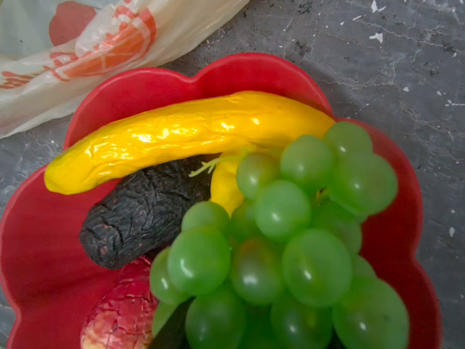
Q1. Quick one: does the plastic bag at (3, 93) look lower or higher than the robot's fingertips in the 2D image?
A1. The plastic bag at (3, 93) is higher in the 2D image.

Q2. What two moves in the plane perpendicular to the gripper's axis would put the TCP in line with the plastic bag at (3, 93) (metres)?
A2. The sideways and vertical offset from the gripper's axis to the plastic bag at (3, 93) is 0.138 metres to the left and 0.064 metres up.

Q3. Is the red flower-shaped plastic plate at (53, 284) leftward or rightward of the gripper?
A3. In this image, the red flower-shaped plastic plate at (53, 284) sits on the gripper's left.

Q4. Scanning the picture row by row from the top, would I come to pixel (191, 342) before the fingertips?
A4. No.

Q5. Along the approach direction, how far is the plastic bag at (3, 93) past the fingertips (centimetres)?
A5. For the fingertips to be even with the plastic bag at (3, 93), the arm must advance 7.1 centimetres.

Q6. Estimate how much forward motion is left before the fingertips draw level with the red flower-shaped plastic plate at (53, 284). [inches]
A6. The gripper's remaining advance to be level with the red flower-shaped plastic plate at (53, 284) is 1.6 inches.

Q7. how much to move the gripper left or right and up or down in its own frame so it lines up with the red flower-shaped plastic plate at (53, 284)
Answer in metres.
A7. The alignment correction needed for the red flower-shaped plastic plate at (53, 284) in the tool frame is 0.128 metres to the left and 0.042 metres down.

